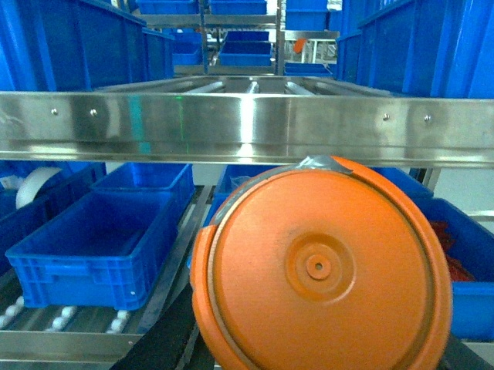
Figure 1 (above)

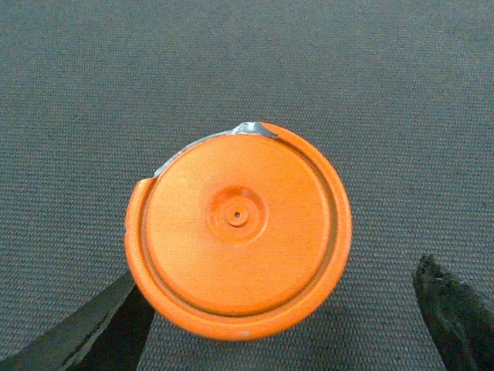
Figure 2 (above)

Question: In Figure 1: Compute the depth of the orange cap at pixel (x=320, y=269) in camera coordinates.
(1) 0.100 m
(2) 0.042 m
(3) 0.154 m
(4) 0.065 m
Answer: (4) 0.065 m

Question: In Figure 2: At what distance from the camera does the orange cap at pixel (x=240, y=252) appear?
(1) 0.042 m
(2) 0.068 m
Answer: (2) 0.068 m

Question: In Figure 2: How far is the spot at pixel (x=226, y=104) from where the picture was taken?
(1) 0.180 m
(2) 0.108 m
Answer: (1) 0.180 m

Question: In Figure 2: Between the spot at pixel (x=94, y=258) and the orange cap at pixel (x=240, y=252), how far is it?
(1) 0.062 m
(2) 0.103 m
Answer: (2) 0.103 m

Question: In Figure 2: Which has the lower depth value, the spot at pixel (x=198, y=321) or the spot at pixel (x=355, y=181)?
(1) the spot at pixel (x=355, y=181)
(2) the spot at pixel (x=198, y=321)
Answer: (2) the spot at pixel (x=198, y=321)

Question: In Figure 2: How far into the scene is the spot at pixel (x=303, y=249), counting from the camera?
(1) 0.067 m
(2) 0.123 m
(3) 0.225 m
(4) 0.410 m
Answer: (1) 0.067 m

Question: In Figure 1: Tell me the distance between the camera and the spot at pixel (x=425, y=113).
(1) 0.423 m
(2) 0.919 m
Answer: (1) 0.423 m

